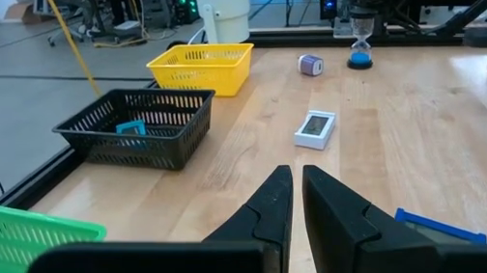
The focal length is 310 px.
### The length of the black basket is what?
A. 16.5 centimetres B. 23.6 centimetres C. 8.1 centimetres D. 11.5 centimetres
A

